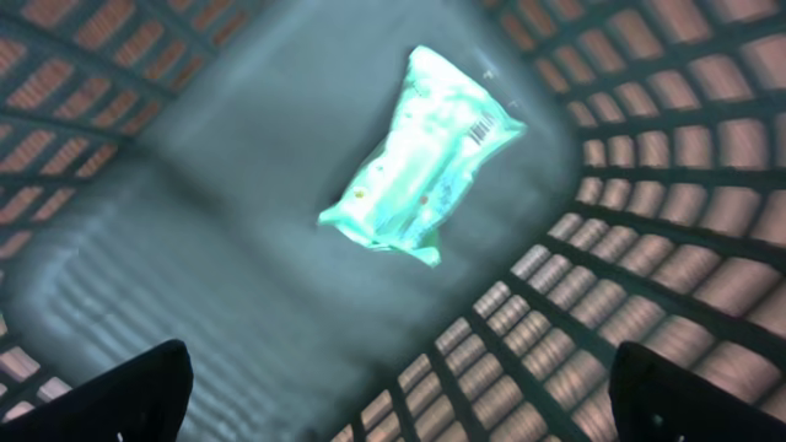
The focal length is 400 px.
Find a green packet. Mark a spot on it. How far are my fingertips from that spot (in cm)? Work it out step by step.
Where the fingertips would meet: pixel (390, 363), depth ≈ 9.5 cm
Green packet: pixel (451, 127), depth ≈ 24.9 cm
Ahead = object depth - fingertip depth = 24.9 - 9.5 = 15.4 cm
Right of the fingertips ≈ 3.6 cm
Down from the fingertips ≈ -9.3 cm
Distance = √(ahead² + right² + down²) = √(15.4² + 3.6² + (-9.3)²) = 18.3 cm
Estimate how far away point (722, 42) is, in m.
0.16
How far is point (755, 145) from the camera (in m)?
0.17
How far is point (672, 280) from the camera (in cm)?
18.4
